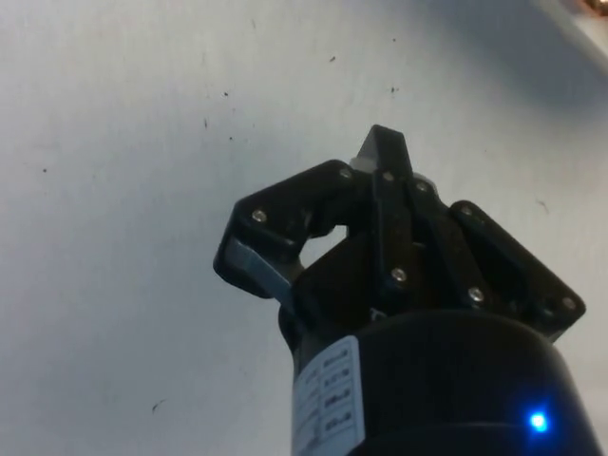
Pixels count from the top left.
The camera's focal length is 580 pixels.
> Find the distance between the point at (575,208) and the point at (24,370). Measure in centimeters. No need to be exact. Tell me briefly.
45 cm
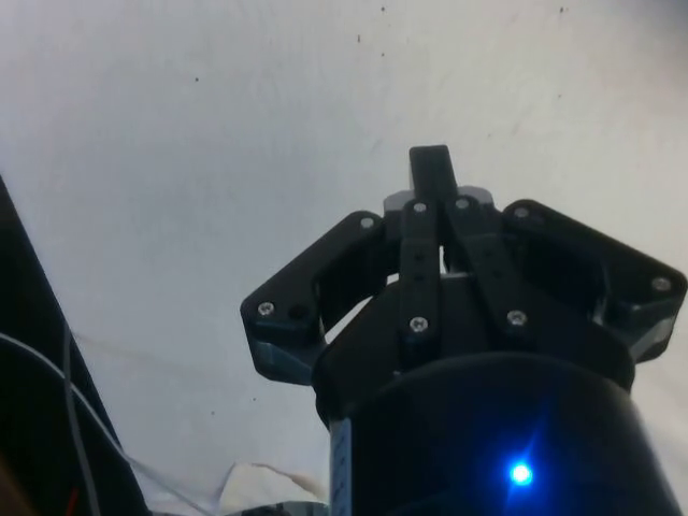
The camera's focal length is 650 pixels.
> Find the distance between the point at (424,63) and the point at (398,54). Measure in centimeters. No need to be exact. Tell me briefly.
2 cm
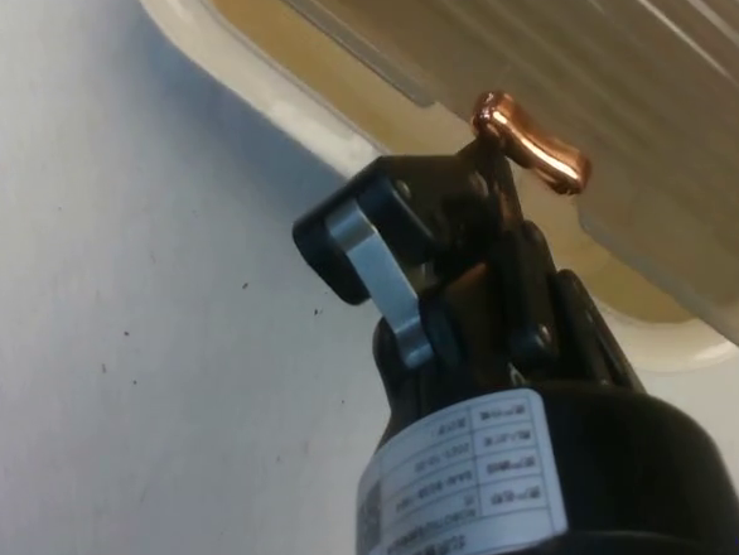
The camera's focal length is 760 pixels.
> Find the distance between the point at (356,92) and the point at (188,208). Measure in centimeters. No need to be exact. Tell me briefly.
12 cm
